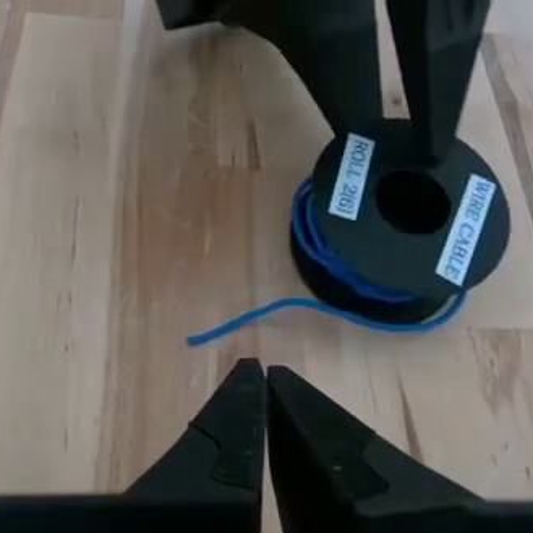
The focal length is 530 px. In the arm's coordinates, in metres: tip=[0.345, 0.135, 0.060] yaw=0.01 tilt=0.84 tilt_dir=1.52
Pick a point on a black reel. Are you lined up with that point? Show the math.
Black reel: pixel (410, 211)
Going straight down, the gripper lands at: (236, 446)
Gap right in the picture ~ 0.060 m
Gap up in the picture ~ 0.075 m
Picture right, in the arm's axes = (cos(yaw), sin(yaw)) = (cos(0.01), sin(0.01)) = (1.000, 0.010)
Picture up, in the arm's axes = (-sin(yaw), cos(yaw)) = (-0.010, 1.000)
Move = gap right * picture right + gap up * picture up = 0.060 * (1.000, 0.010) + 0.075 * (-0.010, 1.000) = (0.059, 0.076) m
New position = tip + move = (0.345, 0.135) + (0.059, 0.076) = (0.404, 0.211) m
Length of the move = sqrt(0.059**2 + 0.076**2) = 0.096 m
Lined up (within 0.02 m)? 0.096 >= 0.02, so no
